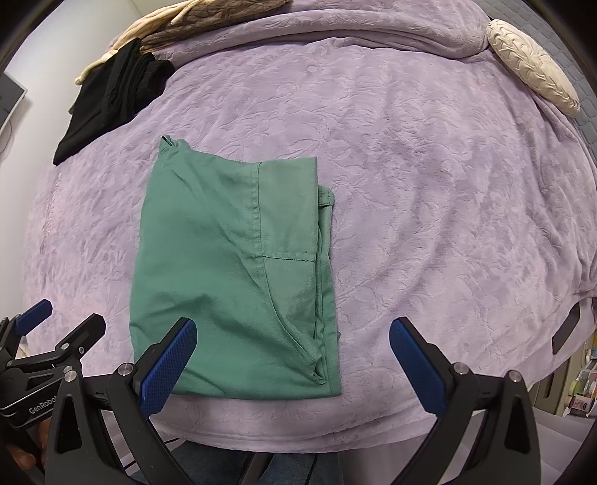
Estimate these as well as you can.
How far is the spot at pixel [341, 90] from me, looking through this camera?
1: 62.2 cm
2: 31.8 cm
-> 2
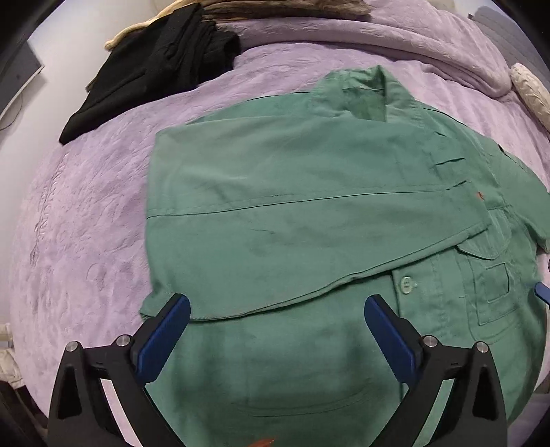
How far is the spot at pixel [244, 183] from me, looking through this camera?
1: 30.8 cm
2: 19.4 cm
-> 2
